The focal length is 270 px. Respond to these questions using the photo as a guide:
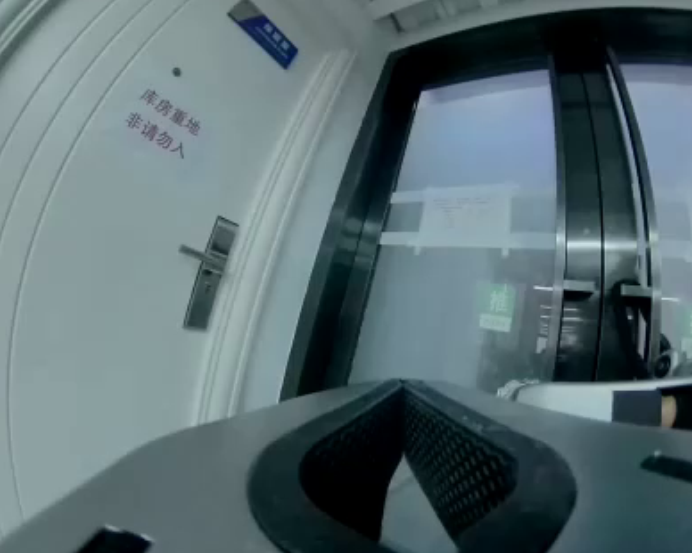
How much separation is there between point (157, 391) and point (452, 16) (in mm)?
2219

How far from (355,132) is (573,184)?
941 millimetres

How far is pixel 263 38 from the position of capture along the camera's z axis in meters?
0.740

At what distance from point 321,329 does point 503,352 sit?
2.048 ft

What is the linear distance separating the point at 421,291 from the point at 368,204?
477 millimetres

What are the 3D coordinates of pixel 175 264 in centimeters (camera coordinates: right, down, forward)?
(-46.9, -2.5, 70.0)

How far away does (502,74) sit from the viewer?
0.945 meters

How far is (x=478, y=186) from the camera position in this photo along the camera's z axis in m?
0.866

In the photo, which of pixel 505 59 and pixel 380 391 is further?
pixel 505 59

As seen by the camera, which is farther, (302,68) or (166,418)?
(302,68)

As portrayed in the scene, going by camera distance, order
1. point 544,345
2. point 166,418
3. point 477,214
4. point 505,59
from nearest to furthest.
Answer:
point 544,345
point 166,418
point 477,214
point 505,59

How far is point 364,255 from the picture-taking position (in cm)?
107.6

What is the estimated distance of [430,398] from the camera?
0.092m

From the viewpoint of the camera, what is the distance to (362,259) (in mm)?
1075

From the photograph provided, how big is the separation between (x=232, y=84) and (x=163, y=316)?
2.342 ft

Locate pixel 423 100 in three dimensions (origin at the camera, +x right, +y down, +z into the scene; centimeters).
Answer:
(37.4, -90.6, 117.0)

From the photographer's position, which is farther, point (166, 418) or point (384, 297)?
point (384, 297)

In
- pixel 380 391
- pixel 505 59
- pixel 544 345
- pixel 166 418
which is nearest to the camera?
pixel 380 391

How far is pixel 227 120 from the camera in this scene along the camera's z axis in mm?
735

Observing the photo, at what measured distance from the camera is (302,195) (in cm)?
96.8

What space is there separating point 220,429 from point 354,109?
132.9cm

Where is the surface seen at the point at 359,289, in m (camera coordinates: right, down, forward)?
(0.051, 0.052, 1.041)

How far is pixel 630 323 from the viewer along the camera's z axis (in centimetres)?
47.8
